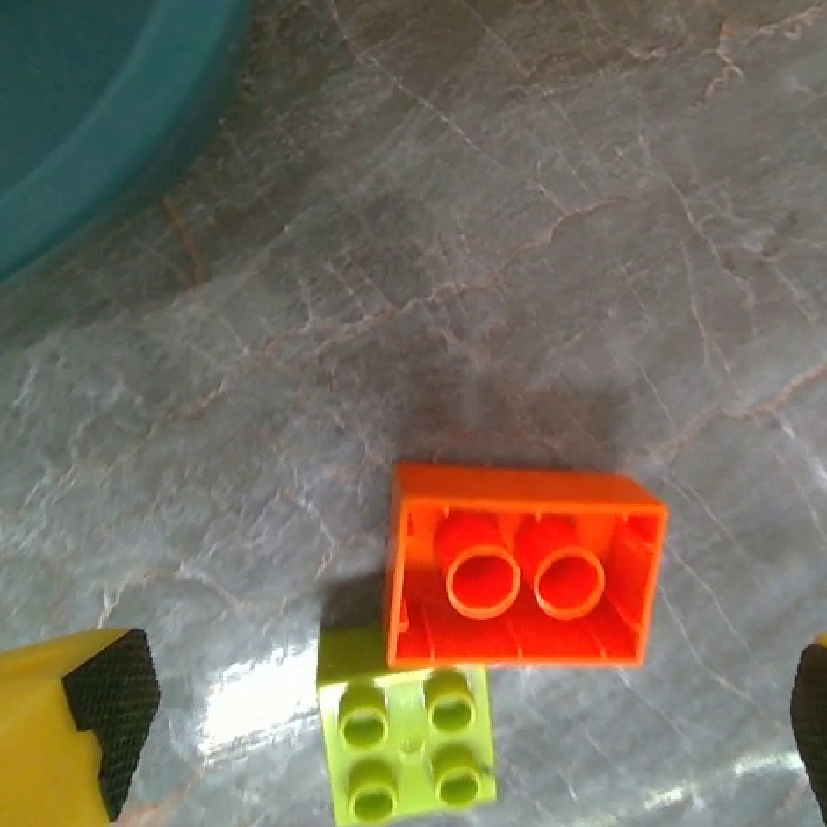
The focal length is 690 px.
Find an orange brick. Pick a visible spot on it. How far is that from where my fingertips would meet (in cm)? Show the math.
Where the fingertips would meet: pixel (474, 662), depth ~ 9.4 cm
Orange brick: pixel (527, 566), depth ~ 12.6 cm
Ahead = object depth - fingertip depth = 12.6 - 9.4 = 3.2 cm
Right of the fingertips ~ 1.0 cm
Down from the fingertips ~ -0.6 cm
Total distance = sqrt(ahead**2 + right**2 + down**2) = sqrt(3.2**2 + 1.0**2 + (-0.6)**2) = 3.4 cm
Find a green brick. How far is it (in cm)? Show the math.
Pixel: (408, 745)
Edge pixels: (322, 728), (488, 708)
Size in the image = sqrt((488 - 322)**2 + (728 - 708)**2) = 167 px
Real size ~ 3.1 cm
Distance = focal length * real size / size in the image = 690 * 3.1 / 167 = 12.8 cm
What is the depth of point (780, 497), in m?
0.15
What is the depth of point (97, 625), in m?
0.13
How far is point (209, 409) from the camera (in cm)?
12.9
